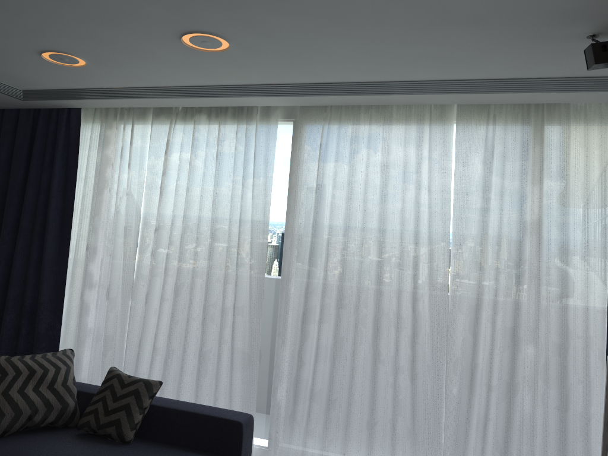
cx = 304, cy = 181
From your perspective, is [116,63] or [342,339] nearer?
[116,63]

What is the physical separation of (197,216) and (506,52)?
2542 millimetres

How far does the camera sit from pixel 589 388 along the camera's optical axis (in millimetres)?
3085

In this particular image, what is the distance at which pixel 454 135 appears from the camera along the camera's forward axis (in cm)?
374

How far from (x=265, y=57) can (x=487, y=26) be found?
117 cm

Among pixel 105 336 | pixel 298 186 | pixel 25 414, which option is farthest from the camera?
pixel 105 336

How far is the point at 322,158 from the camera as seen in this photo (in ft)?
12.2

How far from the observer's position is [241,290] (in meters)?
3.87

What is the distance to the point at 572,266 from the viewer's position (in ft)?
10.6

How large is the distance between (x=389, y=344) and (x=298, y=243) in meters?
0.92

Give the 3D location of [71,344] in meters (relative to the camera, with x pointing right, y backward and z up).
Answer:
(-1.90, -4.28, -1.33)

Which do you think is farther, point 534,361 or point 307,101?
point 307,101

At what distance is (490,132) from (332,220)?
1206mm

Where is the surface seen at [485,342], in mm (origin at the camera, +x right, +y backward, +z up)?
(1149, -3311, -1021)

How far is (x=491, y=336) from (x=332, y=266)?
1.11 m

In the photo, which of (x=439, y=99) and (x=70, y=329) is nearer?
(x=439, y=99)

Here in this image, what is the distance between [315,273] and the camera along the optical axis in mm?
3660

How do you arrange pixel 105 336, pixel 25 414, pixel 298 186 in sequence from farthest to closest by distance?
pixel 105 336, pixel 298 186, pixel 25 414

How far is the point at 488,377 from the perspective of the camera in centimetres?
324

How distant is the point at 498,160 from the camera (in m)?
3.44

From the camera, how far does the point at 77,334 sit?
420 centimetres

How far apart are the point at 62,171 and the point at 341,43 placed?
2960 millimetres

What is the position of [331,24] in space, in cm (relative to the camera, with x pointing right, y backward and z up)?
(12, -240, 72)
